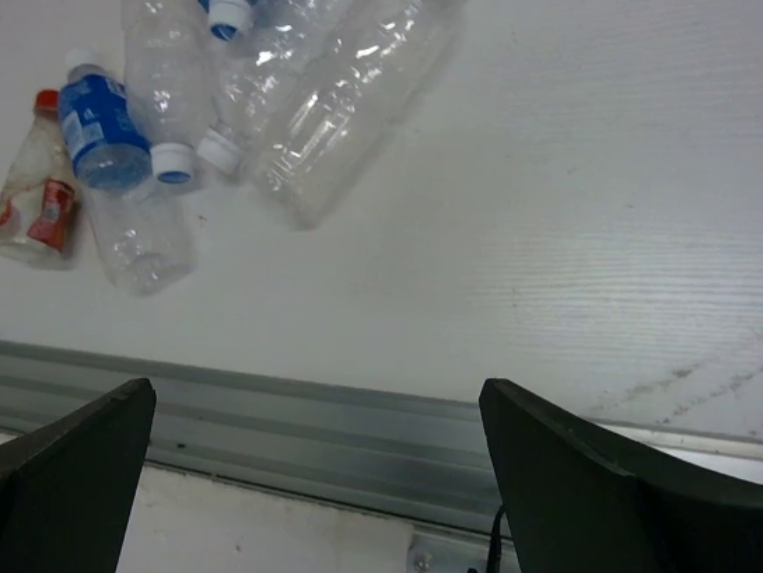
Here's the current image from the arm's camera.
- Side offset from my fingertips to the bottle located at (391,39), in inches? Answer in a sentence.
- In the left-right direction, the bottle located at (391,39) is displaced from the claw by 2.1 in right.
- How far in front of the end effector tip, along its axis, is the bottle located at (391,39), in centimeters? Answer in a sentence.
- The gripper's remaining advance to be level with the bottle located at (391,39) is 31.2 cm.
